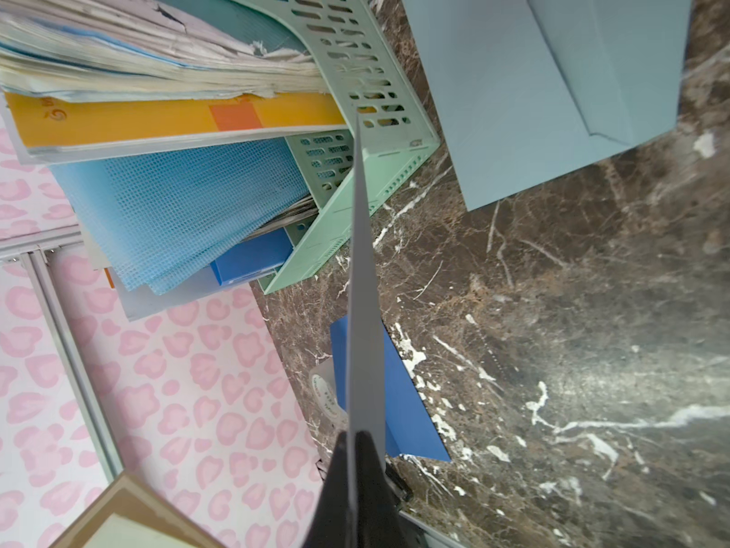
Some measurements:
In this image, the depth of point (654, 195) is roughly 186 mm.
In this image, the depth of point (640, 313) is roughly 208 mm.
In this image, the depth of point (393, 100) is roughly 261 mm.
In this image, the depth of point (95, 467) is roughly 606 mm.
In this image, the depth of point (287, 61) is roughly 217 mm.
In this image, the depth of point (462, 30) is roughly 231 mm.
